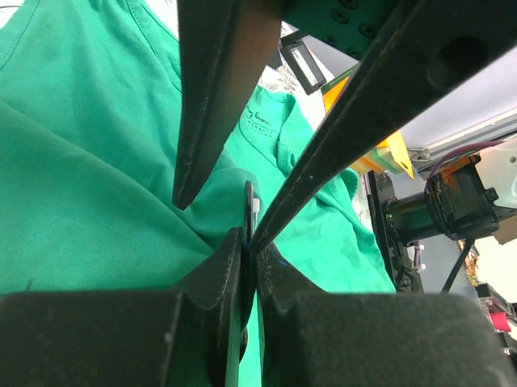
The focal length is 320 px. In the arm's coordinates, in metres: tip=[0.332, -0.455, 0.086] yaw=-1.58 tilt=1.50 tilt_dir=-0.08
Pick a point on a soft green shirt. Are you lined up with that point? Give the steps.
Soft green shirt: at (90, 85)
Where the gripper would land, going straight down: (185, 264)
Gap right in the image ≈ -0.080 m
Gap up in the image ≈ 0.084 m
Image right, in the arm's axes = (cos(yaw), sin(yaw)) = (cos(-1.58), sin(-1.58)) = (-0.009, -1.000)
Image up, in the arm's axes = (-sin(yaw), cos(yaw)) = (1.000, -0.009)
Move = gap right × image right + gap up × image up = -0.080 × (-0.009, -1.000) + 0.084 × (1.000, -0.009) = (0.085, 0.079) m
Goal = tip + move = (0.332, -0.455) + (0.085, 0.079) = (0.417, -0.376) m
Distance to move = √(0.085² + 0.079²) = 0.116 m
Lined up (within 0.02 m)? 0.116 ≥ 0.02, so no
